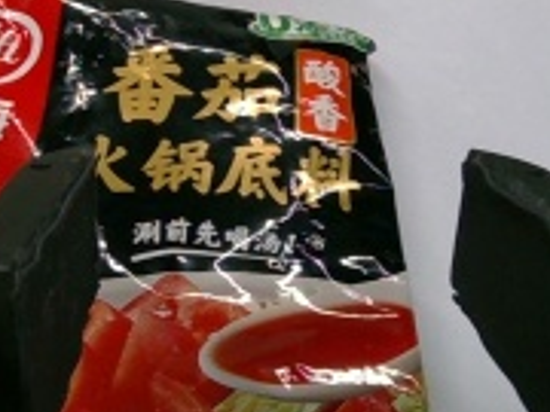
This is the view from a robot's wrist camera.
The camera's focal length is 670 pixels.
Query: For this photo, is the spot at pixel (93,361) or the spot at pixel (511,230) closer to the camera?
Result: the spot at pixel (511,230)
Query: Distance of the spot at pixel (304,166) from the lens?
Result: 176 millimeters
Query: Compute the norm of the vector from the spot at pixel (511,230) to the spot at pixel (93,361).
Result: 90 millimeters
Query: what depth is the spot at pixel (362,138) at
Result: 185 millimeters
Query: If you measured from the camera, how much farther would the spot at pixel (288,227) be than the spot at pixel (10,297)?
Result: 100 millimeters
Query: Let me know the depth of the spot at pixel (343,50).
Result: 202 millimeters
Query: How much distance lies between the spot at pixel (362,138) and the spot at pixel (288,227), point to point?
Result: 37 millimeters
